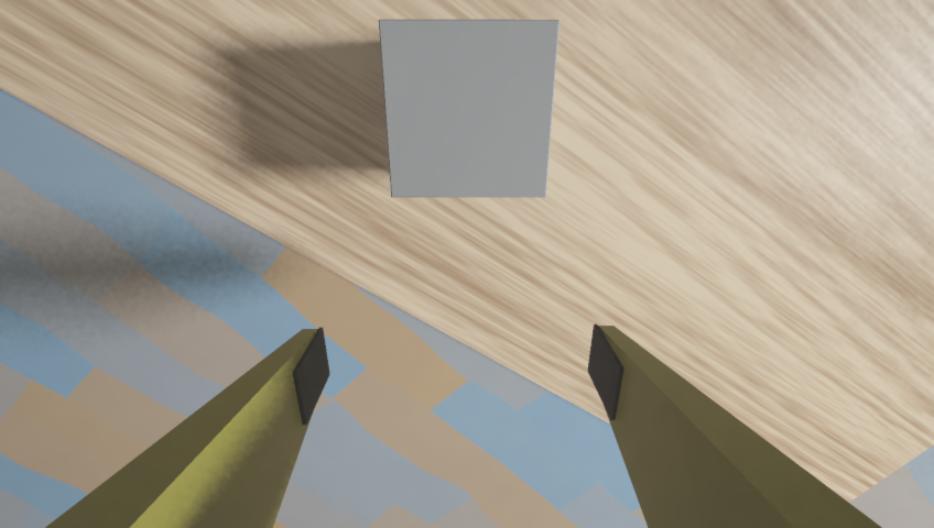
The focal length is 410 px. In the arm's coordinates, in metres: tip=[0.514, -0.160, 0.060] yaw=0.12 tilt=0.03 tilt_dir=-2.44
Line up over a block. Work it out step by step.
Block: pixel (468, 106)
Going straight down, the gripper lands at: (462, 246)
Error right in the picture: about 0.002 m
Error up in the picture: about 0.062 m
Picture right, in the arm's axes = (cos(yaw), sin(yaw)) = (cos(0.12), sin(0.12)) = (0.993, 0.120)
Picture up, in the arm's axes = (-sin(yaw), cos(yaw)) = (-0.120, 0.993)
Move = error right * picture right + error up * picture up = 0.002 * (0.993, 0.120) + 0.062 * (-0.120, 0.993) = (-0.005, 0.062) m
New position = tip + move = (0.514, -0.160) + (-0.005, 0.062) = (0.509, -0.098) m
Distance to move = sqrt((-0.005)^2 + 0.062^2) = 0.062 m
Lined up before moving (within 0.02 m)? 0.062 >= 0.02, so no
